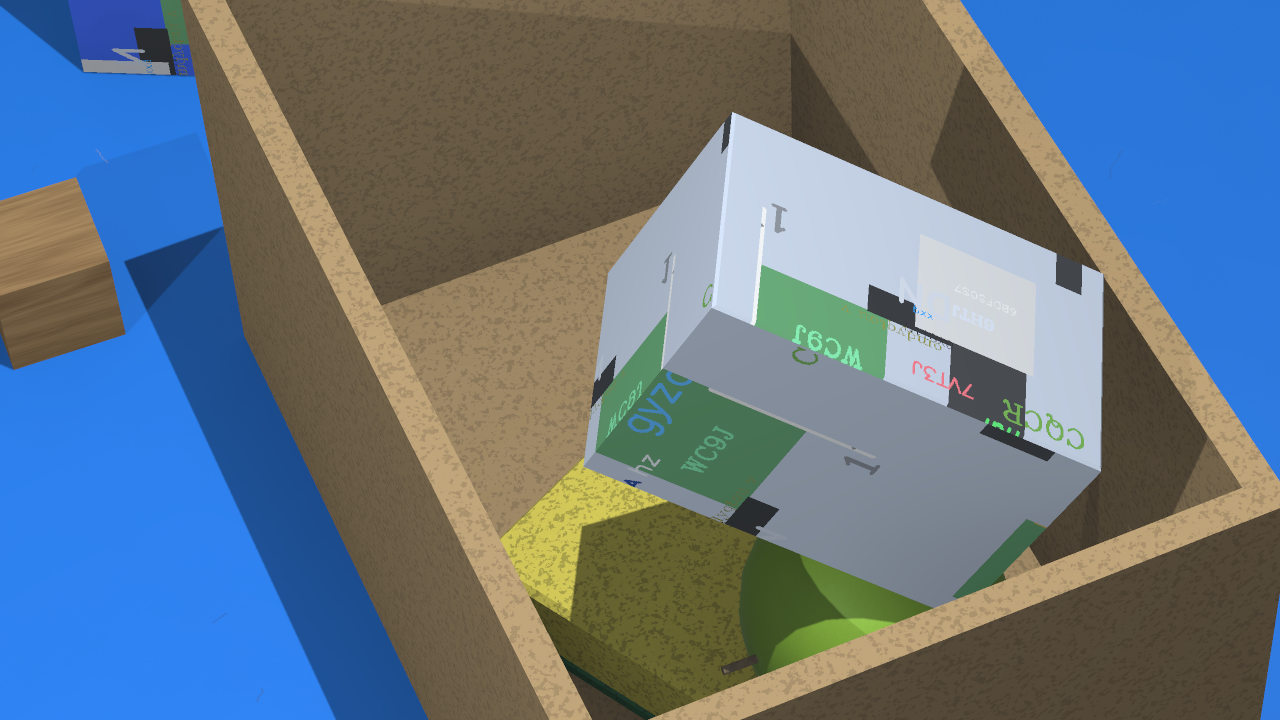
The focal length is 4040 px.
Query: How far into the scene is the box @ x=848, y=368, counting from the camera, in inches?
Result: 40 inches
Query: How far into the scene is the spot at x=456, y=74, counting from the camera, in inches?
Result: 49 inches
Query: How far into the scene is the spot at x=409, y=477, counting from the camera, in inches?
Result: 43 inches
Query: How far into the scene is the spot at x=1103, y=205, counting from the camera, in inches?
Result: 52 inches
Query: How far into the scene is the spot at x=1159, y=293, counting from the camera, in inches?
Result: 51 inches
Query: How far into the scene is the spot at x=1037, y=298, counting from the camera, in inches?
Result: 42 inches
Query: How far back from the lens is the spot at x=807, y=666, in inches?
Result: 40 inches
